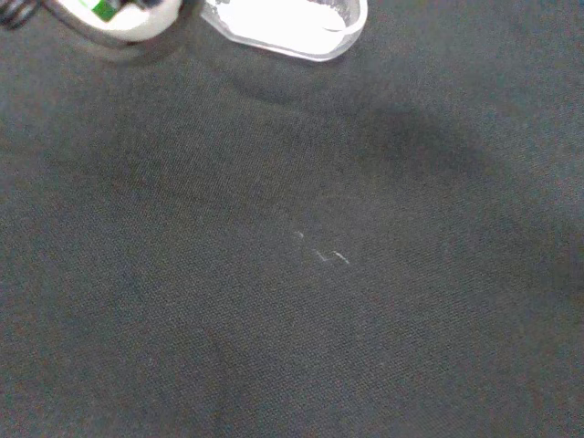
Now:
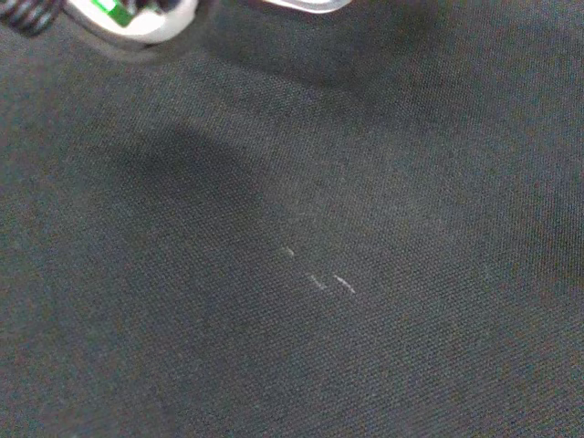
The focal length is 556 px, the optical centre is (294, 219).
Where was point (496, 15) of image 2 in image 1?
[456, 60]
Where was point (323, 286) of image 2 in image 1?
[325, 259]
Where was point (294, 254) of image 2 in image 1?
[303, 236]
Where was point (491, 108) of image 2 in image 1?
[451, 130]
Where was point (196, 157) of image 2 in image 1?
[230, 167]
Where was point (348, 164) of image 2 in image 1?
[343, 172]
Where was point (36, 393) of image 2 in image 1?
[121, 331]
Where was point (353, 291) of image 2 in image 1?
[347, 262]
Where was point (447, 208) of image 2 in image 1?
[417, 203]
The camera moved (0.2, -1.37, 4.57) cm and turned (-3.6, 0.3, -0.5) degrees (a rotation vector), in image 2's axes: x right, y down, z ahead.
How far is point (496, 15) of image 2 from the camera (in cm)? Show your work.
Match in image 1: (456, 60)
Lens distortion: small
Corrected for the turn = (456, 60) rotated by (3.6, -0.3, 0.5) degrees = (458, 23)
Shift in x = 458 - 496 = -38 px
Pixels from centre = 458 - 294 = 164 px
Depth = (focal length · move right - pixels from centre · move ahead) / shift = (556 · 0.2 - 164 · 4.57) / (-38) = (111.2 - 749.48) / (-38) = -638.28 / (-38) = 16.8 cm
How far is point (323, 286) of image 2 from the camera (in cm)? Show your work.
Match in image 1: (325, 259)
Lens distortion: small
Corrected for the turn = (325, 259) rotated by (3.6, -0.3, 0.5) degrees = (322, 224)
Shift in y = 224 - 286 = -62 px
Pixels from centre = 224 - 219 = 5 px
Depth = (focal length · move down - pixels from centre · move ahead) / shift = (556 · (-1.37) - 5 · 4.57) / (-62) = (-761.72 - 22.85) / (-62) = -784.57 / (-62) = 12.7 cm
